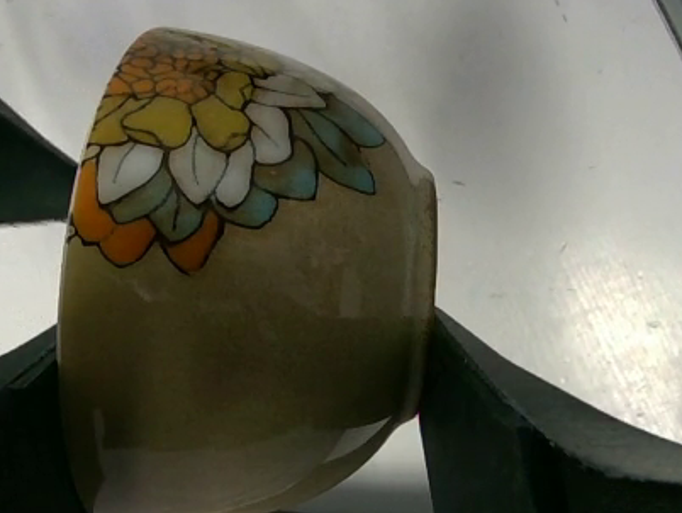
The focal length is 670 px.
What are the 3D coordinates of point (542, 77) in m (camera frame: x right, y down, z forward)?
(0.093, -0.083, 0.311)

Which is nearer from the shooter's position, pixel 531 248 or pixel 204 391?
pixel 204 391

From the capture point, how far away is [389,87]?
13.67 inches

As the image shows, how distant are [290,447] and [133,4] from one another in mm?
387

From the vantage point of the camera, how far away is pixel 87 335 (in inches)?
4.09

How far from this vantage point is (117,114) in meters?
0.111

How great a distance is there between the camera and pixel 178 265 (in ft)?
0.345

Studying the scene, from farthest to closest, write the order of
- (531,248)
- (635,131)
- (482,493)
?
(531,248), (635,131), (482,493)

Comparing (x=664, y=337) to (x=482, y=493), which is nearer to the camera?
(x=482, y=493)

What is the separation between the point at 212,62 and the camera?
126mm

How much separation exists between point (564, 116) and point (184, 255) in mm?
248

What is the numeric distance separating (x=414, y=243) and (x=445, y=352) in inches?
0.86

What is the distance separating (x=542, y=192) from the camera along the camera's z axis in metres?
0.319

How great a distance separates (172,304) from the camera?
0.105m

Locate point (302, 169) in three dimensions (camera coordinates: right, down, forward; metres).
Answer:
(-0.007, -0.015, 0.117)

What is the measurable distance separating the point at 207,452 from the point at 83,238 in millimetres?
42

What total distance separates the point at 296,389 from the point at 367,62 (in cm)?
26.9

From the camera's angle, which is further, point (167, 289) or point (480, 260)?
point (480, 260)

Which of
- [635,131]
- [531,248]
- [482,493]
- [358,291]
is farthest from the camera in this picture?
[531,248]

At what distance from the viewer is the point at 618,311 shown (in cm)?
31.1

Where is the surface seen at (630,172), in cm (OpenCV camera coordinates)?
(12.7, -3.7, 30.0)

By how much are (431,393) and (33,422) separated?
0.235 ft

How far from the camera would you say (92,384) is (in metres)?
0.105
